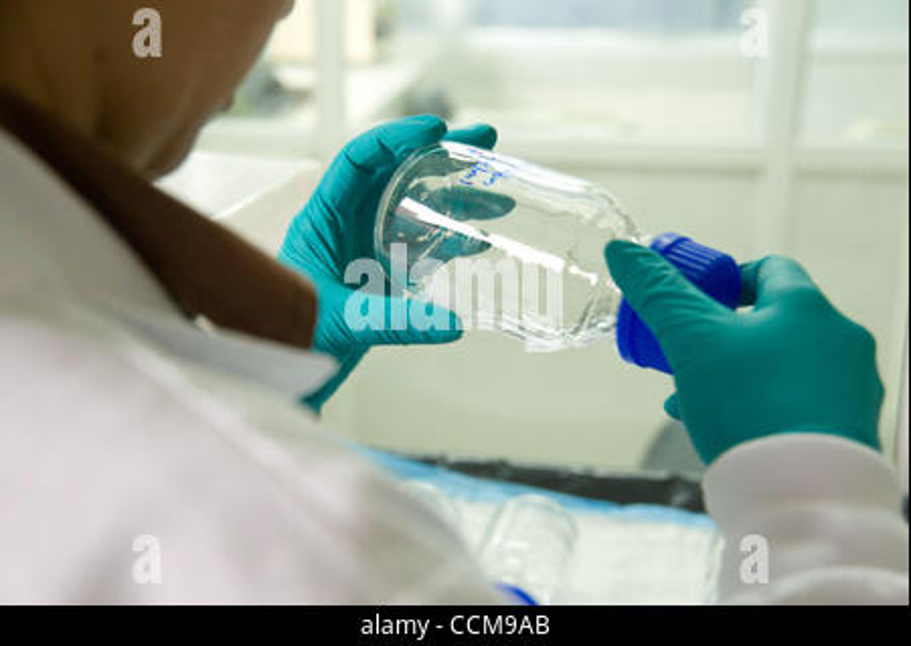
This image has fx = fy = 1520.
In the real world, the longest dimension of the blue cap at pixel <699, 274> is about 5.2cm.
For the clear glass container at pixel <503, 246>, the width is 7.7cm.
